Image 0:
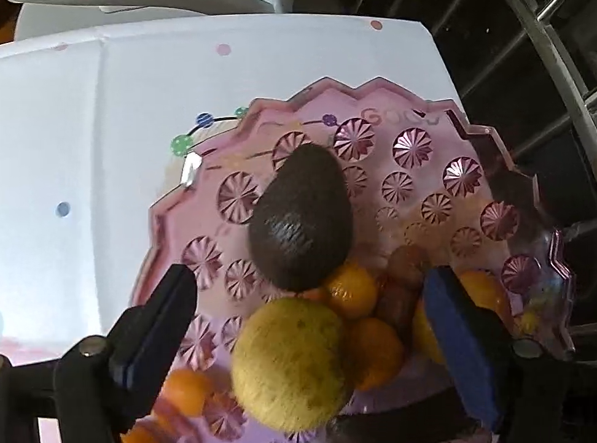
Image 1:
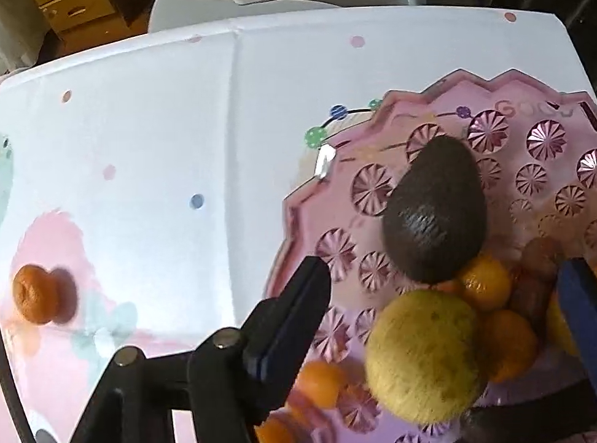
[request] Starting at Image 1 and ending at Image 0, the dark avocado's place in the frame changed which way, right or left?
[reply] left
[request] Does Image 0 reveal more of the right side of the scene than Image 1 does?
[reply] yes
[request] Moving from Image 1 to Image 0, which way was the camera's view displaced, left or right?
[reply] right
